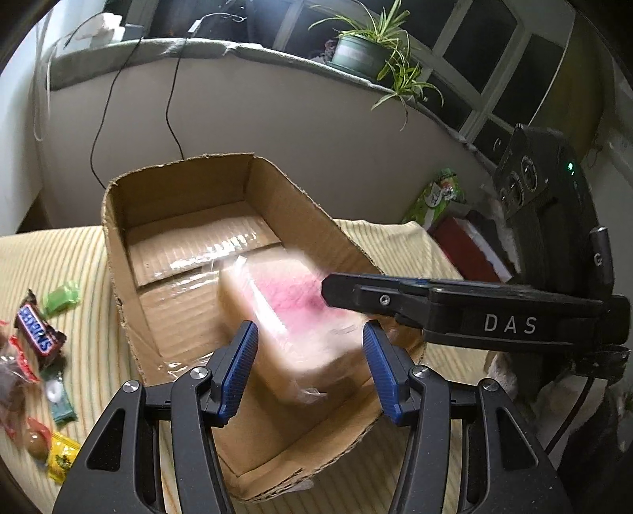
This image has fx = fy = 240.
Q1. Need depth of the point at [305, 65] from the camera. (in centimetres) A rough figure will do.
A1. Around 37 centimetres.

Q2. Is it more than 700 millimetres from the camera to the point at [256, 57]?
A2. No.

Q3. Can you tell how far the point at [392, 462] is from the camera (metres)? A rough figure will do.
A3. Around 0.14 metres.

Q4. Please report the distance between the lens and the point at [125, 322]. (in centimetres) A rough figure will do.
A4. Around 9 centimetres.

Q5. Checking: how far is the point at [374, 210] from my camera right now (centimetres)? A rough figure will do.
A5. Around 80 centimetres.

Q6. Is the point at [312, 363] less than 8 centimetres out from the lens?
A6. No.

